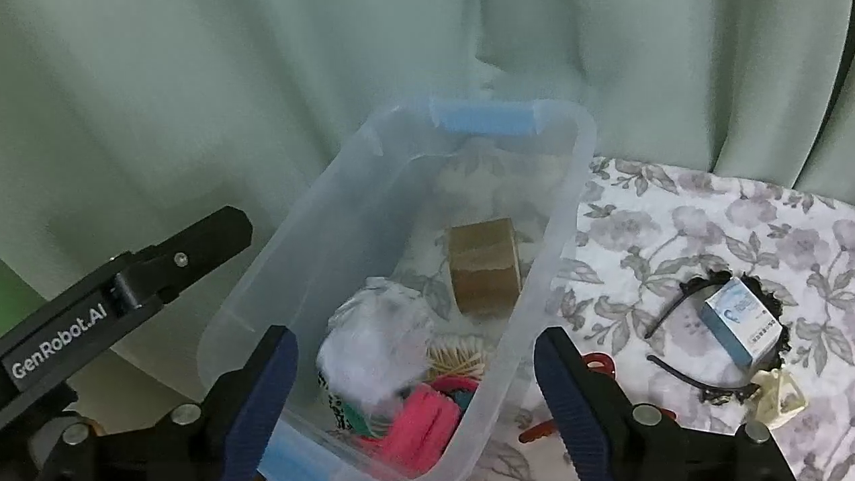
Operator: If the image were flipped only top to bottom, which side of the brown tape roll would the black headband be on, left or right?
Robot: right
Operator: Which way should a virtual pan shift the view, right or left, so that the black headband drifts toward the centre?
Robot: right
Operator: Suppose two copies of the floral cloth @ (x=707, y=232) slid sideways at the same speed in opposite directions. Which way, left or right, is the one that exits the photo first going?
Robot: right
